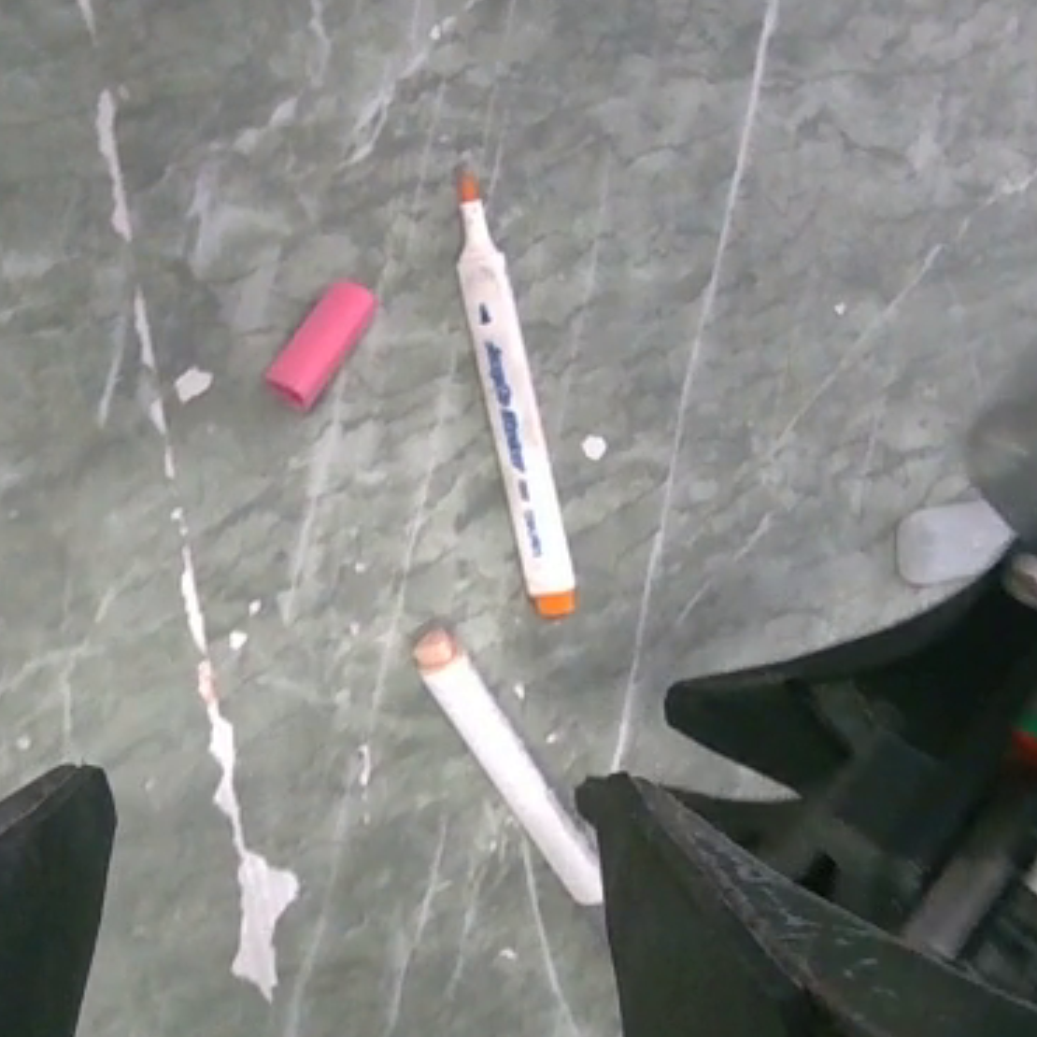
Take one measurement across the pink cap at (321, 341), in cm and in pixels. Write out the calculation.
Physical span ≈ 3.2 cm
Endpoints: (284, 397), (360, 286)
Span in the image = √((360 − 284)² + (397 − 286)²) = 135 px
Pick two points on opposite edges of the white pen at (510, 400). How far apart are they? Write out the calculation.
Physical span ≈ 11.3 cm
Endpoints: (461, 176), (558, 617)
Span in the image = √((558 − 461)² + (617 − 176)²) = 452 px
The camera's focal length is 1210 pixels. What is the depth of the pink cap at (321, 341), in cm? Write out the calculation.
Distance from the camera = focal length × physical span / span in the image = 1210 × 3.2 / 135 = 28.7 cm
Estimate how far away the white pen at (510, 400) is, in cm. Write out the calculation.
Distance from the camera = focal length × physical span / span in the image = 1210 × 11.3 / 452 = 30.2 cm
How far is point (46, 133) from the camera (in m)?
0.255
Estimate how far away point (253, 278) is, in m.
0.279
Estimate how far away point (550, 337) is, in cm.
31.7
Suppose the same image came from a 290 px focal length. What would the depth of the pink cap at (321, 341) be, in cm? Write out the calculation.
Distance from the camera = focal length × physical span / span in the image = 290 × 3.2 / 135 = 6.9 cm
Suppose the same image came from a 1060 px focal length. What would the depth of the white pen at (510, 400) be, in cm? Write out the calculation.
Distance from the camera = focal length × physical span / span in the image = 1060 × 11.3 / 452 = 26.5 cm
